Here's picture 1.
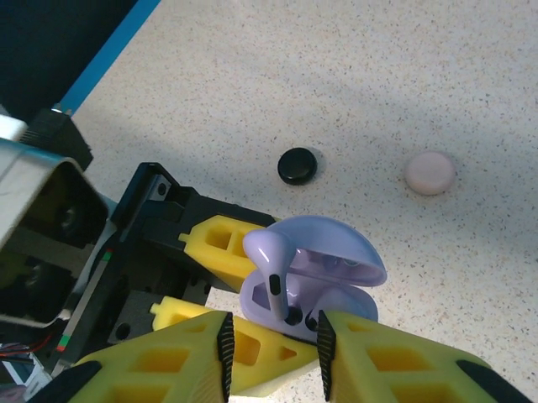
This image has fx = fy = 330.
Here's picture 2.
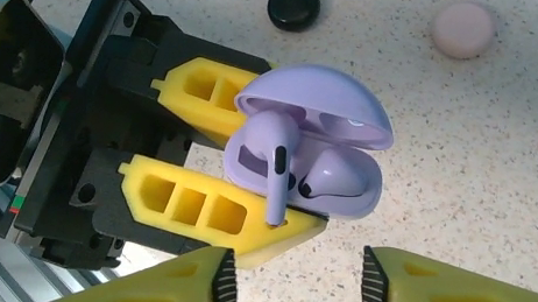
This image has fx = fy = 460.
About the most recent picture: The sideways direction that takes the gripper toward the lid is right.
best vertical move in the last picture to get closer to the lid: up
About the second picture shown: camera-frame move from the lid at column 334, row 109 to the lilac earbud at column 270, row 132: 0.018 m left, 0.007 m down and 0.007 m forward
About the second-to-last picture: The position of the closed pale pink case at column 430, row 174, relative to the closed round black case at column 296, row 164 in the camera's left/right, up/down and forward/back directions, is 0.139 m right, 0.016 m down and 0.053 m back.
